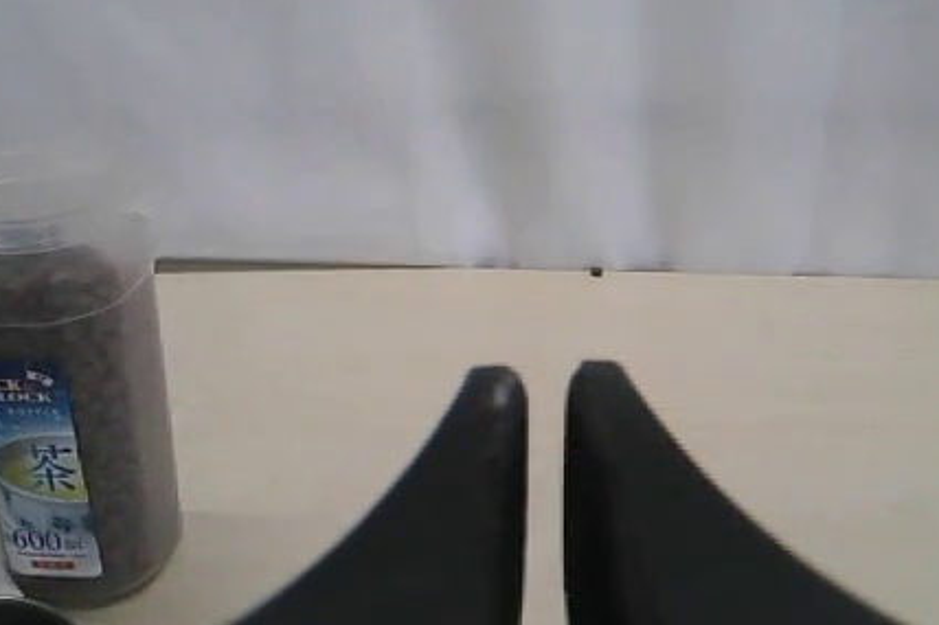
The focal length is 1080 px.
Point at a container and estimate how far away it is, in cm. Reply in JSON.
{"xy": [36, 248], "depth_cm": 38.3}
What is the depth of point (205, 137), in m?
0.697
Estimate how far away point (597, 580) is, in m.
0.090
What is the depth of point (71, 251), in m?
0.390
